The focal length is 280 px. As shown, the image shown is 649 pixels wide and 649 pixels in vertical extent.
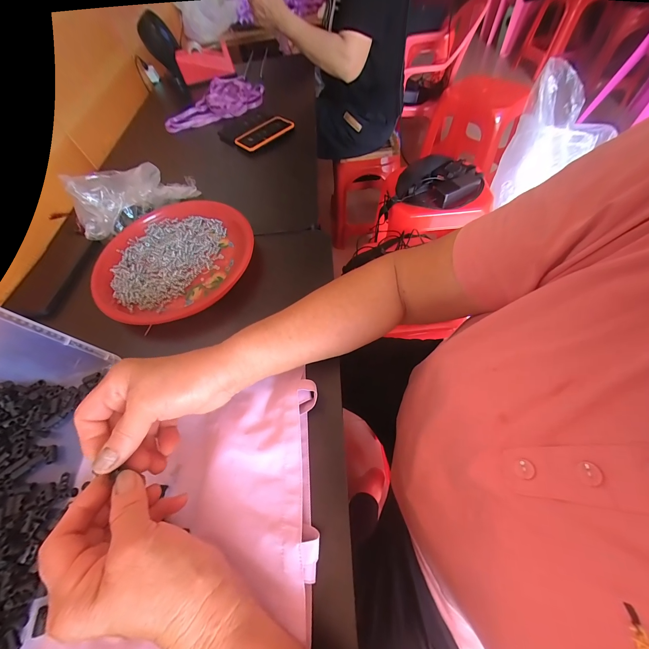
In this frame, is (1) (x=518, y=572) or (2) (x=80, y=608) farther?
(1) (x=518, y=572)

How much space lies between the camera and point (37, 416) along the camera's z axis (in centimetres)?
32.3

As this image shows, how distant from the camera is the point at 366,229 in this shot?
1.270 metres

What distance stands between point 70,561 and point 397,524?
0.467 m

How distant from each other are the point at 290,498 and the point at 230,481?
6.1 cm

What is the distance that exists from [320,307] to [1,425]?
0.391 meters

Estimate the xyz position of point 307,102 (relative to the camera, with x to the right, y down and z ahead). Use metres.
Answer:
(-0.055, -0.708, 0.881)

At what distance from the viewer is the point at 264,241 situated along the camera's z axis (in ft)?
1.487

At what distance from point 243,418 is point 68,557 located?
14.6 centimetres

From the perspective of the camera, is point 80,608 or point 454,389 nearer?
point 80,608

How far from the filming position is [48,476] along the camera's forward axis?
0.298m

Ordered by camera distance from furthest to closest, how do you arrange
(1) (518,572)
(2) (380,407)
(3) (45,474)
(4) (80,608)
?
(2) (380,407) → (3) (45,474) → (1) (518,572) → (4) (80,608)

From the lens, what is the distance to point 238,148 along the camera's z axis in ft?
1.943

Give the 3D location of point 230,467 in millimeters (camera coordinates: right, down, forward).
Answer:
(-92, 139, 268)

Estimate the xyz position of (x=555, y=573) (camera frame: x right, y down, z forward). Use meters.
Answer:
(0.141, 0.152, 0.168)

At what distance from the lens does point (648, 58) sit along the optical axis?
5.325 feet

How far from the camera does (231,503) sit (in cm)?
25.2

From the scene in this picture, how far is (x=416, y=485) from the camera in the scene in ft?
0.990

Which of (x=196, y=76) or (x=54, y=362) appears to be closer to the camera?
(x=54, y=362)

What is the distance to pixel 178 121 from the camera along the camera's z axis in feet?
2.230

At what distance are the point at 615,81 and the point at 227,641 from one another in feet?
9.425

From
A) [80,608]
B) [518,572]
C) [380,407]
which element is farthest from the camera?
[380,407]

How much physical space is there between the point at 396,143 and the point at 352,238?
42.5 cm
